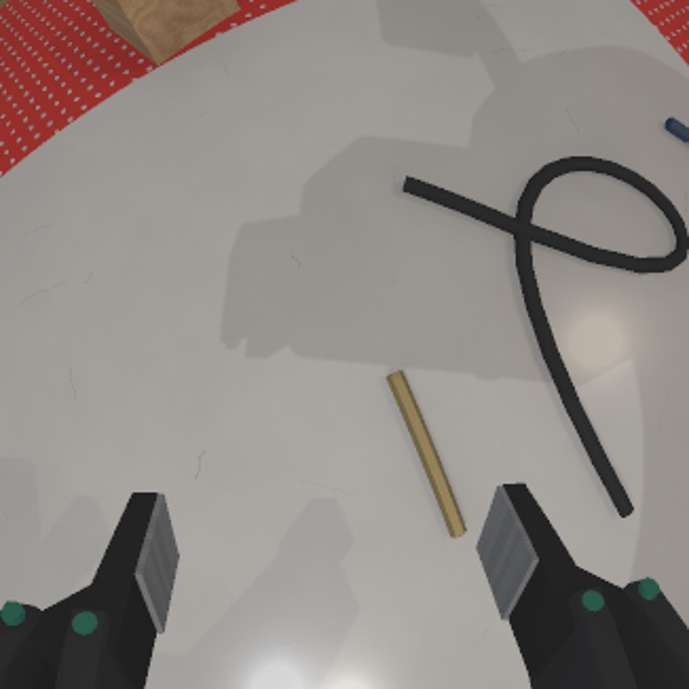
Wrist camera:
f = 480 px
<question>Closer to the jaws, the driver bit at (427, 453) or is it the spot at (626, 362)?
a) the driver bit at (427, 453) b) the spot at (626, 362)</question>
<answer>a</answer>
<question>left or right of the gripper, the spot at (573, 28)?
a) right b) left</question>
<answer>a</answer>
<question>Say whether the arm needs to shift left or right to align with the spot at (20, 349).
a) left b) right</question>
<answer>a</answer>
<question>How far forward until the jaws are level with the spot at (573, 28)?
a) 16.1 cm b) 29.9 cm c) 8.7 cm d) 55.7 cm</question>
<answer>a</answer>
